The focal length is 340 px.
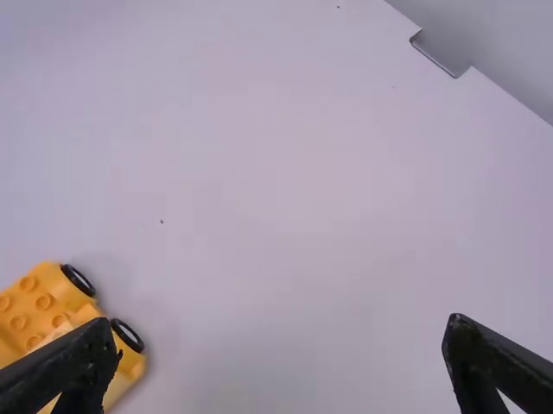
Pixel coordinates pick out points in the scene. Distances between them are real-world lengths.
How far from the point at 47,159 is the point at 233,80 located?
0.16 m

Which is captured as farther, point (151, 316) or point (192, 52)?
point (192, 52)

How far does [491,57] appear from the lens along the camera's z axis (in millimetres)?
353

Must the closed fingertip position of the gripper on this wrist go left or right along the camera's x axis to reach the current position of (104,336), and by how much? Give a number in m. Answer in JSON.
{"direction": "left", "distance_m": 0.047}

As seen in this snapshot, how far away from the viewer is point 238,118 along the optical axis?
28.8 centimetres

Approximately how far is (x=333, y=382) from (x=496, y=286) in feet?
0.48

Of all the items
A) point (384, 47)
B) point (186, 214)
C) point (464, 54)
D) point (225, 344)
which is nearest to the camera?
point (225, 344)

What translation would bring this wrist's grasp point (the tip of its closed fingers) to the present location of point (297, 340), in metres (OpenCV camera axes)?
(0.013, 0.052, 0.131)

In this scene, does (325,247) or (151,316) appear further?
(325,247)

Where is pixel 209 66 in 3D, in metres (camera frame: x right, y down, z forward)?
(-0.062, -0.131, 0.305)

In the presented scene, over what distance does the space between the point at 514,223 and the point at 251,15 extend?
310mm

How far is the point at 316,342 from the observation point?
22.7 centimetres

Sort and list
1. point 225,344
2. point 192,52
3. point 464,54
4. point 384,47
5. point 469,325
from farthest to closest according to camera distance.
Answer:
point 464,54, point 384,47, point 192,52, point 225,344, point 469,325

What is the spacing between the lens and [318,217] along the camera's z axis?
10.29 inches

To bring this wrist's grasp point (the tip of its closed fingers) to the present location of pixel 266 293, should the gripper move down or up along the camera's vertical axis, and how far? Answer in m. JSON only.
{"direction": "down", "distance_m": 0.023}

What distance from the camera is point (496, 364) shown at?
7.2 centimetres

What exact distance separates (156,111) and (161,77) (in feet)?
0.12

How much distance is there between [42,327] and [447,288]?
0.879ft

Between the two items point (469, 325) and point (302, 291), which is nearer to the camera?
point (469, 325)

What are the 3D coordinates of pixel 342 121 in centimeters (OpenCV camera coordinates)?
(5.7, -8.0, 30.0)

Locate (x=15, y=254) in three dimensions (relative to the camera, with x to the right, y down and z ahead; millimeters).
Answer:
(-177, 29, 227)

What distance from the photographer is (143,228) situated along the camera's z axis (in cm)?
24.3

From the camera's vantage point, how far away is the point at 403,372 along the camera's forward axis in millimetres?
226

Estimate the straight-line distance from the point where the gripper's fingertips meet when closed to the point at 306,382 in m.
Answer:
0.14

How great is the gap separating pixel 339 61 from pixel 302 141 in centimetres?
10.2

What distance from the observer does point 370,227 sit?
0.864 ft

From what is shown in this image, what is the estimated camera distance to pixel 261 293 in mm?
235
